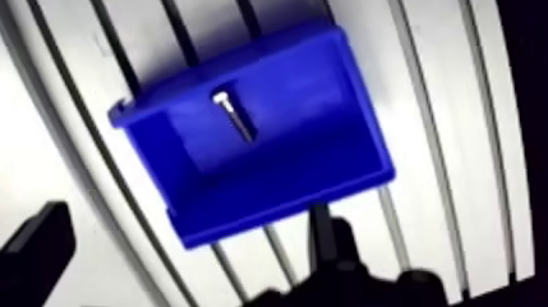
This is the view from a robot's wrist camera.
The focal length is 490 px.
The surface at (440, 193) lies at roughly 0.387 meters from the camera.
Seen from the camera, the surface at (128, 271) lies at a depth of 0.417 meters.
Measured in 3D, the distance from the surface at (546, 175) to the surface at (128, 271) is 1.411 meters.
From where the picture was taken, the surface at (480, 271) is about 0.422 meters away.
For the surface at (546, 175) versus the surface at (433, 27), closer to the camera is the surface at (433, 27).
